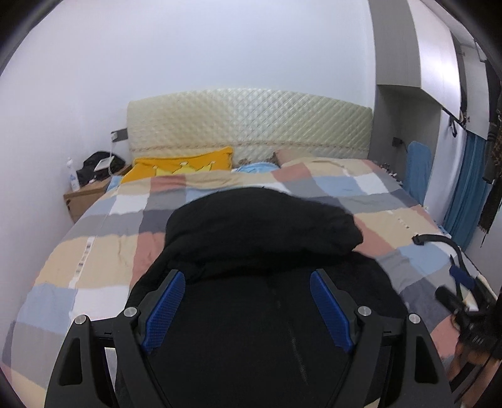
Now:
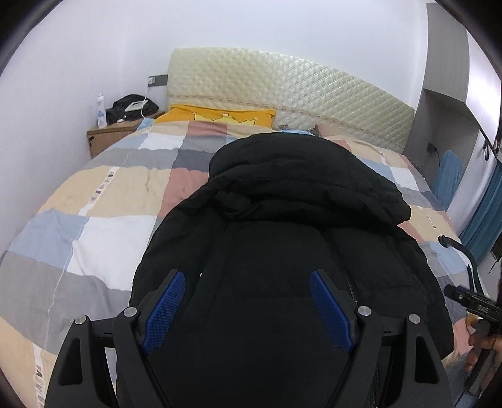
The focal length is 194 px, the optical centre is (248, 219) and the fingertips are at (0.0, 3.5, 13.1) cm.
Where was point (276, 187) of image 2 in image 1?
[214, 251]
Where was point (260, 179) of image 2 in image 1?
[198, 248]
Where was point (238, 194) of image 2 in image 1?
[185, 262]
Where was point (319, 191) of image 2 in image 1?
[252, 247]
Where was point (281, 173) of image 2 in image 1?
[214, 239]
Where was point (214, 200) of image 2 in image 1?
[167, 269]
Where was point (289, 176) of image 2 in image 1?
[222, 240]
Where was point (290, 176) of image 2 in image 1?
[223, 239]
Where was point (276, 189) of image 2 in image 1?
[214, 253]
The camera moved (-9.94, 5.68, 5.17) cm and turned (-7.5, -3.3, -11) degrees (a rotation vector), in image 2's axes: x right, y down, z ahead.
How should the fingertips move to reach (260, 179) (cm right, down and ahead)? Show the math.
Match in image 1: (198, 248)
Lens distortion: small
Corrected for the turn = (198, 248) rotated by (7.5, 3.3, 11) degrees = (208, 214)
Disparity in x = 208 - 260 = -52 px
Pixels from centre = 208 - 248 = -40 px
Depth = (focal length × move right - pixels from centre × move ahead) / disparity = (194 × (-9.94) - (-40) × 5.17) / (-52) = (-1928.36 - (-206.8)) / (-52) = -1721.56 / (-52) = 33.1 cm
Right of the camera = (x - centre x) × depth / focal length = (260 - 248) × 33.1 / 194 = 2.0 cm
Down from the camera = (y - centre y) × depth / focal length = (179 - 219) × 33.1 / 194 = -6.8 cm
From the fingertips = (right, down, depth) - fingertips = (2.0, -6.8, 33.1) - (0.0, 3.5, 13.1) = (2.0, -10.3, 20.0) cm
If I closed now, would that point be between the fingertips? no
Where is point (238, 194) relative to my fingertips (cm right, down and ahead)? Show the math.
Match in image 1: (185, 262)
Lens distortion: too large to triangulate
Depth by eye ≈ 33.5 cm
Right of the camera = (x - centre x) × depth / focal length = (238 - 248) × 33.5 / 194 = -1.7 cm
Down from the camera = (y - centre y) × depth / focal length = (194 - 219) × 33.5 / 194 = -4.3 cm
From the fingertips = (right, down, depth) - fingertips = (-1.7, -4.3, 33.5) - (0.0, 3.5, 13.1) = (-1.7, -7.8, 20.4) cm
If I closed now, would that point be between the fingertips? no
